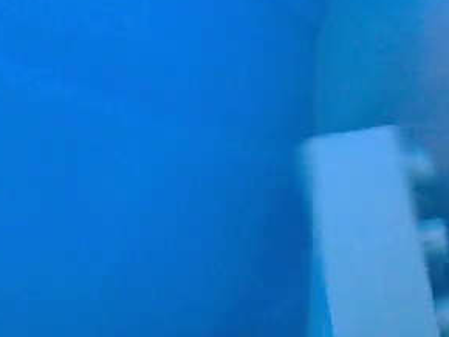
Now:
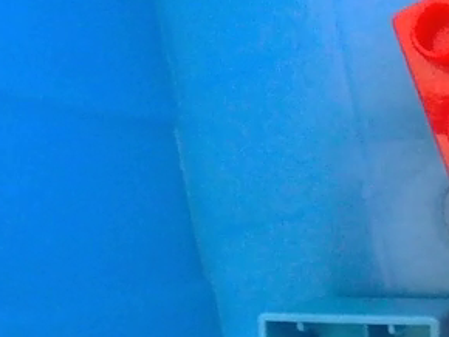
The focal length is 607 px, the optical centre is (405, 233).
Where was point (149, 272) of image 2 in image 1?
[278, 141]
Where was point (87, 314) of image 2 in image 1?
[238, 154]
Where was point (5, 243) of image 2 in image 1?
[207, 76]
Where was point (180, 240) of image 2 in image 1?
[301, 125]
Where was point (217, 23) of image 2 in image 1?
out of view
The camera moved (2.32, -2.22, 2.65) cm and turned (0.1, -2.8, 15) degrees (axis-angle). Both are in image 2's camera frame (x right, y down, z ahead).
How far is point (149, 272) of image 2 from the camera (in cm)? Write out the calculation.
In image 1: (278, 141)
Lens distortion: small
Corrected for the turn = (278, 141) rotated by (-0.1, 2.8, -15) degrees = (289, 175)
Shift in x = 289 - 149 = 140 px
Pixels from centre = 289 - 405 = -116 px
Depth = (focal length × move right - pixels from centre × move ahead) / shift = (607 × 2.32 - (-116) × 2.65) / 140 = (1408.24 - (-307.4)) / 140 = 1715.64 / 140 = 12.3 cm
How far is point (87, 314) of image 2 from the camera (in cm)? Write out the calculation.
In image 1: (238, 154)
Lens distortion: small
Corrected for the turn = (238, 154) rotated by (-0.1, 2.8, -15) degrees = (255, 198)
Shift in x = 255 - 87 = 168 px
Pixels from centre = 255 - 405 = -150 px
Depth = (focal length × move right - pixels from centre × move ahead) / shift = (607 × 2.32 - (-150) × 2.65) / 168 = (1408.24 - (-397.5)) / 168 = 1805.74 / 168 = 10.7 cm
